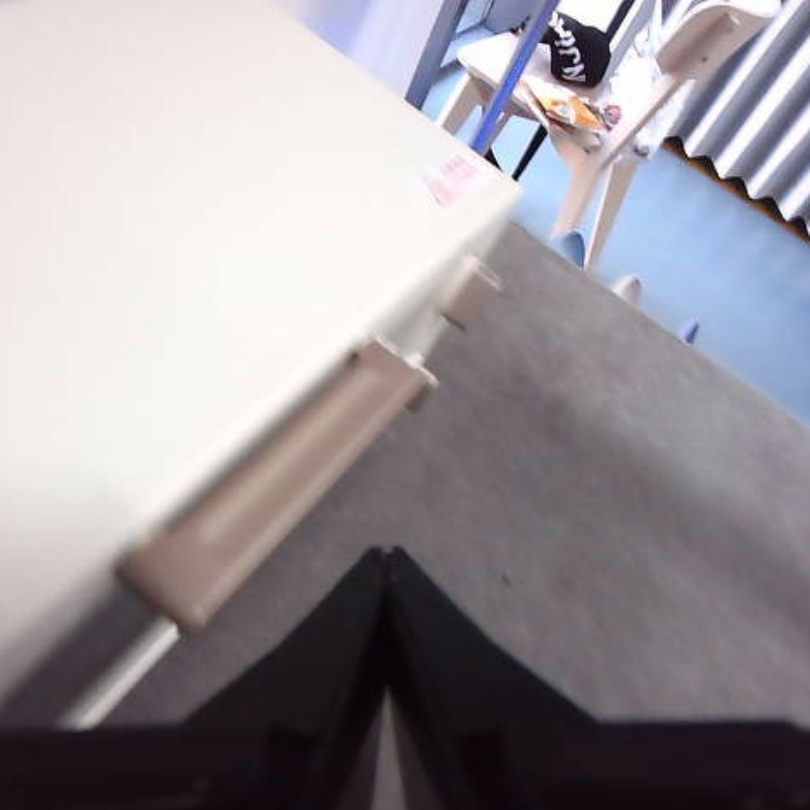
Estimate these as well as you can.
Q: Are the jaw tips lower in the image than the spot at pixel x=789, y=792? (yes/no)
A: no
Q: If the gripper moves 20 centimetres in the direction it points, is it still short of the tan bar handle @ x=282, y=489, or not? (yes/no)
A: no
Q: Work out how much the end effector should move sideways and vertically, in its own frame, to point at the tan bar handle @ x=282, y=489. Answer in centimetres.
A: left 3 centimetres, then down 4 centimetres
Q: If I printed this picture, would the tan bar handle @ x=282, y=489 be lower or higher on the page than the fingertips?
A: higher
